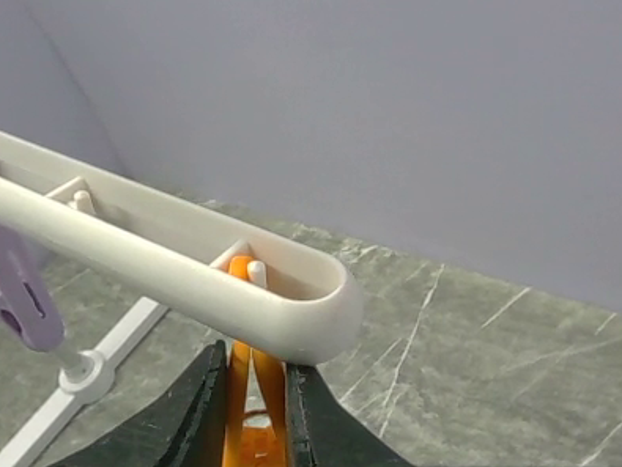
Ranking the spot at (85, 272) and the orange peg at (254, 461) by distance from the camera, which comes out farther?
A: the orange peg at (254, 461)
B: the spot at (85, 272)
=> B
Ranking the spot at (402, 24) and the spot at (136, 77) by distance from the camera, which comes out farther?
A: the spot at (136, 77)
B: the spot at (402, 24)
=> A
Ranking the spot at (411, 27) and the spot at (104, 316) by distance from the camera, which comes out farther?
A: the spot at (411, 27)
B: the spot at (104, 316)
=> B
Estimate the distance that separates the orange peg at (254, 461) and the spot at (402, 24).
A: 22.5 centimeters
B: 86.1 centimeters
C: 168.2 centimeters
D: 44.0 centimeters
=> D
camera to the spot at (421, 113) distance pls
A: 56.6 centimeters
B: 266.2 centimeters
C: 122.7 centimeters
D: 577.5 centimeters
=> A
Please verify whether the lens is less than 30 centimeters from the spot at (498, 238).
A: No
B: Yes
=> A
